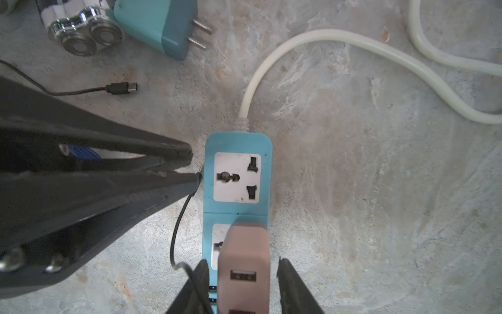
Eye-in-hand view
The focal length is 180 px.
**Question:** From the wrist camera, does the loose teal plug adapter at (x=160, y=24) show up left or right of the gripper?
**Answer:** Left

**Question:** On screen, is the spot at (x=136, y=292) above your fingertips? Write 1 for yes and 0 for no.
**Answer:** 0

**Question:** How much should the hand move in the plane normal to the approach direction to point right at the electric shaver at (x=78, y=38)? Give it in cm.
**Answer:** Left by 12.3 cm; up by 10.9 cm

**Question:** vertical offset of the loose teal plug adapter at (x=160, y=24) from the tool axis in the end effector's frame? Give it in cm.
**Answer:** Up by 11.6 cm

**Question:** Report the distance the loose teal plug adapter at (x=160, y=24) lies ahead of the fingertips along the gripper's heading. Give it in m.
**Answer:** About 0.088 m

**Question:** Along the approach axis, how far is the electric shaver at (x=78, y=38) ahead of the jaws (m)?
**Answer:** About 0.092 m

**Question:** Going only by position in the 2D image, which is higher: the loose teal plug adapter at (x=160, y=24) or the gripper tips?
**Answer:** The loose teal plug adapter at (x=160, y=24)

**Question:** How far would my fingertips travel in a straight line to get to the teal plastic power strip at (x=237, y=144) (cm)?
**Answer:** About 6.9 cm

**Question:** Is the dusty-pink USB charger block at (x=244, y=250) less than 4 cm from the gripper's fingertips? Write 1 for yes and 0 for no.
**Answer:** 1

